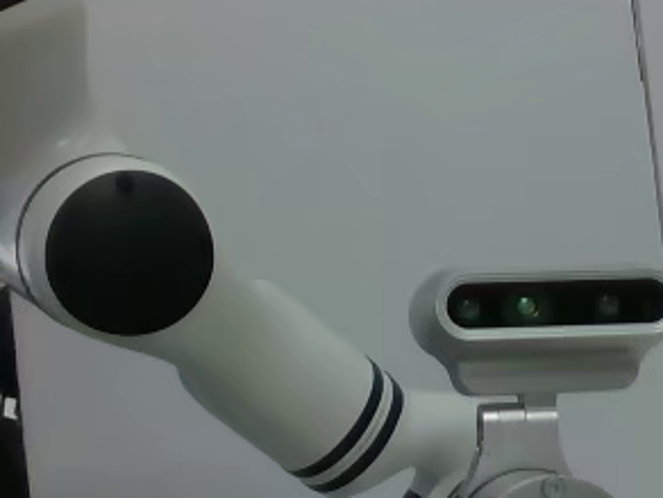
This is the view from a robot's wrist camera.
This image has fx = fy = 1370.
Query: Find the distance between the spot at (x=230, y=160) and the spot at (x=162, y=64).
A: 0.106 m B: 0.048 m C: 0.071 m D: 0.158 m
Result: C
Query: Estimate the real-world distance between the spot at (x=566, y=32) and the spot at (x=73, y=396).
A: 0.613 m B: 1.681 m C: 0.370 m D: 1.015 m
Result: C
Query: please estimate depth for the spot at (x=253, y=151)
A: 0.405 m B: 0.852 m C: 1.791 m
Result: B
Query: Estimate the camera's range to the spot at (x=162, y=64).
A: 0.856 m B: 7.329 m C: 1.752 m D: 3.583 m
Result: A
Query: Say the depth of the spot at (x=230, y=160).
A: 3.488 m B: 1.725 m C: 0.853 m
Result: C
